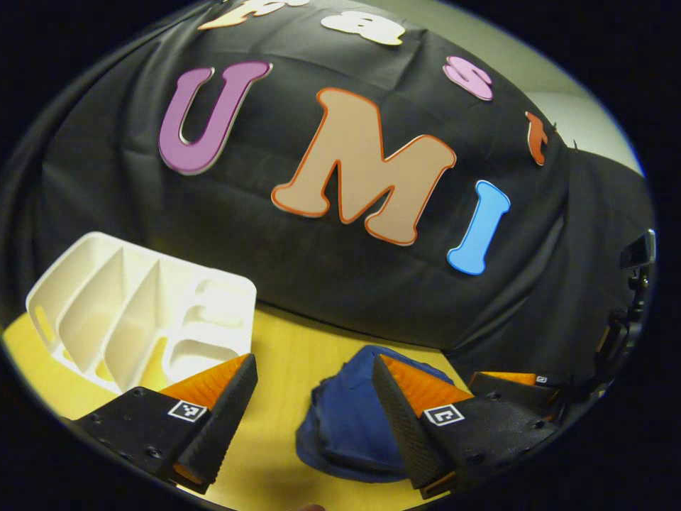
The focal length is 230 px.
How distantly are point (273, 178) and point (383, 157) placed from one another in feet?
0.706

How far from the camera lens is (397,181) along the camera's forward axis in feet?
1.411

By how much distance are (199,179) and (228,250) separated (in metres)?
0.187

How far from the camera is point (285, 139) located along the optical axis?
358mm

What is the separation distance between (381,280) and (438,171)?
315 mm

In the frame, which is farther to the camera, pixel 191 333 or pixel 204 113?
pixel 204 113

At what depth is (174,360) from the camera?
17.7 cm

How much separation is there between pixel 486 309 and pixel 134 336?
0.935 m

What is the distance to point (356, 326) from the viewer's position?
23.82 inches

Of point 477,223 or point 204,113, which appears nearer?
point 204,113

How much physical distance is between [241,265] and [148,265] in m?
0.221

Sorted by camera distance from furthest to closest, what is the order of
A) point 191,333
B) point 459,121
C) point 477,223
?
point 477,223 → point 459,121 → point 191,333

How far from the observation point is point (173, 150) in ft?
1.100

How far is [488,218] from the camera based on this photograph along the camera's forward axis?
0.507 metres

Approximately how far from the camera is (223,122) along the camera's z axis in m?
0.315

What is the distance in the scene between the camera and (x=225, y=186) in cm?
38.3

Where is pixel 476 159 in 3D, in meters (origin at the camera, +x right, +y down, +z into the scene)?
(0.342, -0.267, 0.442)

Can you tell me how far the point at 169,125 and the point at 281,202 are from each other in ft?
1.160

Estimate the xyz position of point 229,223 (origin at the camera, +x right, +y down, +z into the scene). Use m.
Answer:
(-0.226, -0.075, 0.421)

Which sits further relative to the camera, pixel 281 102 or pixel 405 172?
pixel 405 172

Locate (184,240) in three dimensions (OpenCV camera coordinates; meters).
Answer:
(-0.359, -0.040, 0.438)

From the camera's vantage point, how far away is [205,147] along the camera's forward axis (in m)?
0.335

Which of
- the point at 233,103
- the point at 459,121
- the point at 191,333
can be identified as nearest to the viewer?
the point at 191,333
